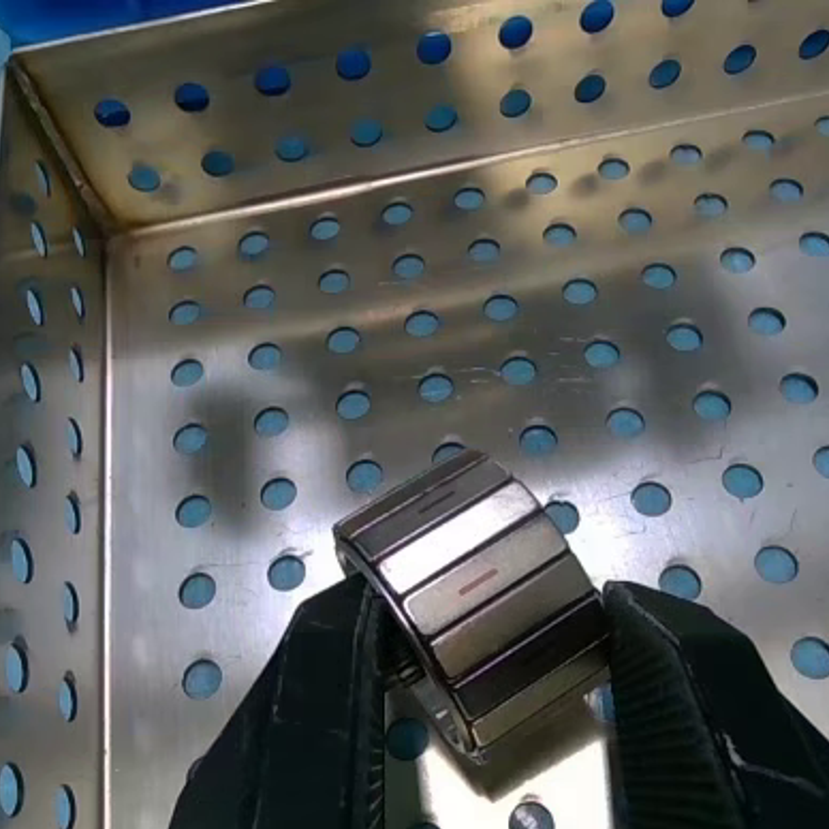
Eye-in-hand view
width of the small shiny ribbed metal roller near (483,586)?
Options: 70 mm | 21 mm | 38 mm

21 mm

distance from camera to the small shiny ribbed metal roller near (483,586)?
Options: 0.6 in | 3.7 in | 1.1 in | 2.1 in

3.7 in

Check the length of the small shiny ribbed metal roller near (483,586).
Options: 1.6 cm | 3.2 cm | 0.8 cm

3.2 cm

